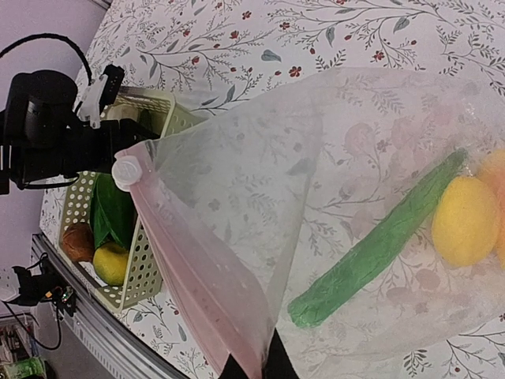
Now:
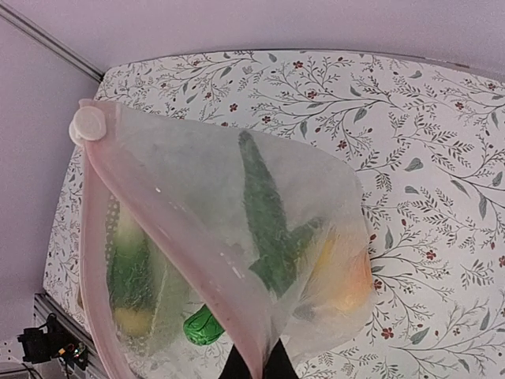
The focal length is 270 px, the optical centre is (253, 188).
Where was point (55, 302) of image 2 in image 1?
[50, 242]
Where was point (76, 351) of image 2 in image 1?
[64, 295]
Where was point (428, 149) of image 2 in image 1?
[485, 75]
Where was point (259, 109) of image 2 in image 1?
[277, 15]
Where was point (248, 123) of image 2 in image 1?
[263, 30]
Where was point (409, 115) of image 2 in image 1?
[461, 32]
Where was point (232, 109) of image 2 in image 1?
[245, 17]
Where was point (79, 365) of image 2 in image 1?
[67, 311]
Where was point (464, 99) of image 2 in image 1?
out of view
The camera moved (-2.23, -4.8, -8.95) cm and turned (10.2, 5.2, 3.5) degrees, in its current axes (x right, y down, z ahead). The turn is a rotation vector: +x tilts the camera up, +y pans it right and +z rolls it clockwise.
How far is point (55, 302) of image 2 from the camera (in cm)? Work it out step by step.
Match in image 1: (50, 242)
Lens distortion: too large to triangulate
Depth by eye ≈ 56.7 cm
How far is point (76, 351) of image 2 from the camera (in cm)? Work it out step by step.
Match in image 1: (64, 295)
Lens distortion: too large to triangulate
Depth by eye ≈ 47.8 cm
